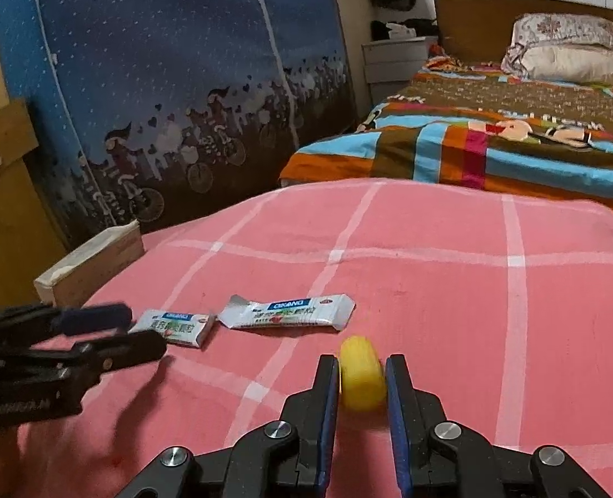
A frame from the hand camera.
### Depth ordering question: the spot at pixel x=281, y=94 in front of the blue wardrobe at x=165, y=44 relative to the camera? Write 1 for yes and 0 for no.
0

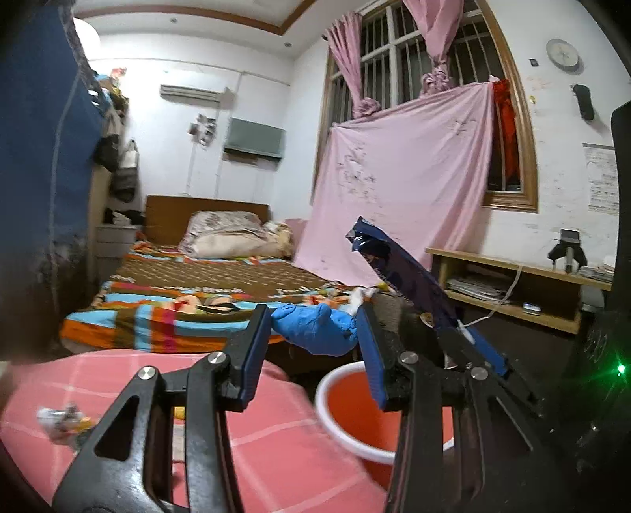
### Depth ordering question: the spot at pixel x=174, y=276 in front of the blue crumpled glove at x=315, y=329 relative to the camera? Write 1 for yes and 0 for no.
0

